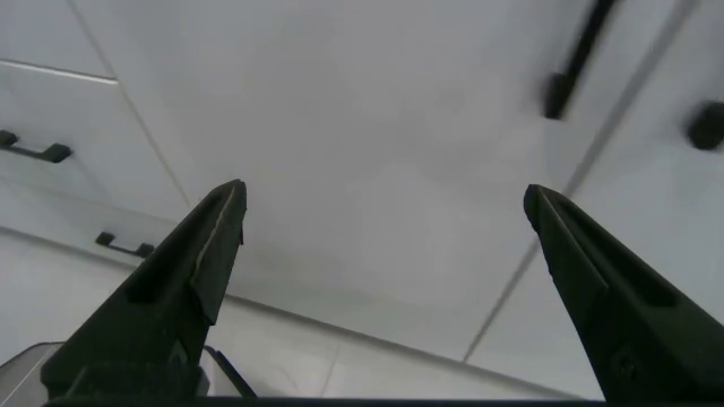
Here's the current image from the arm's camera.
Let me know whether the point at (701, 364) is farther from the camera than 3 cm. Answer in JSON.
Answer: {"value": true}
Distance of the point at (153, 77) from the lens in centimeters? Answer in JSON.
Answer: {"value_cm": 34}
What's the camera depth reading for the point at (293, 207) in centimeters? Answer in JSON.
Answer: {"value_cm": 43}
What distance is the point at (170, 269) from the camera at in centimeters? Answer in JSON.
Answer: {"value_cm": 8}
